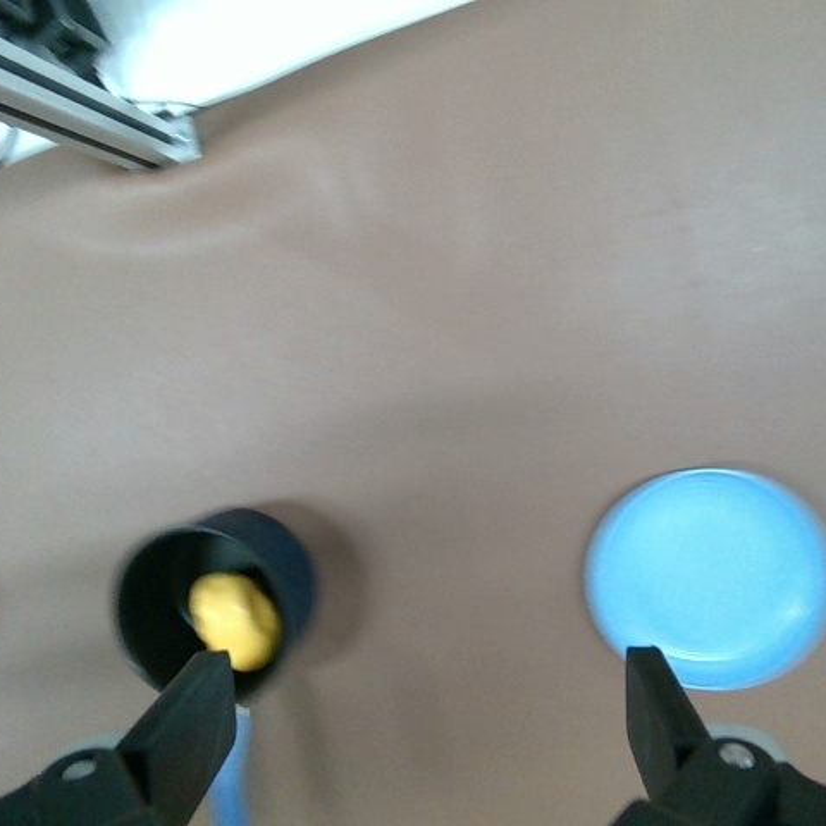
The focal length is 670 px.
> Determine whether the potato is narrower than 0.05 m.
no
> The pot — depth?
approximately 0.602 m
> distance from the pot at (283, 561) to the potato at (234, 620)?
approximately 0.075 m
